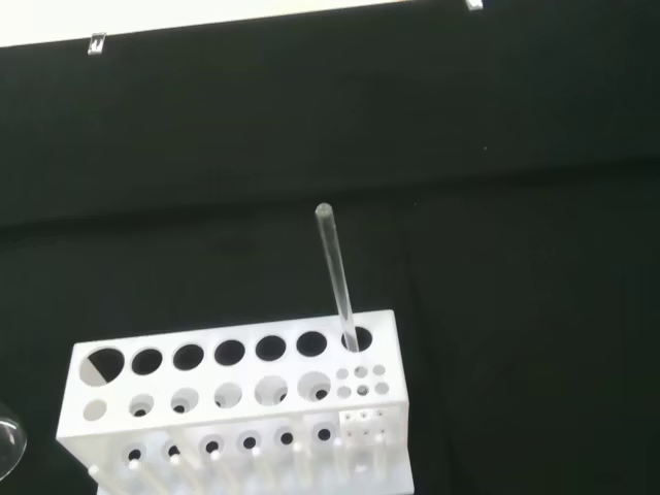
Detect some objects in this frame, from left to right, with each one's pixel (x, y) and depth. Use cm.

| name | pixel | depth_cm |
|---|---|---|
| clear glass container | [12, 436] | 49.3 |
| glass stirring rod | [325, 217] | 29.8 |

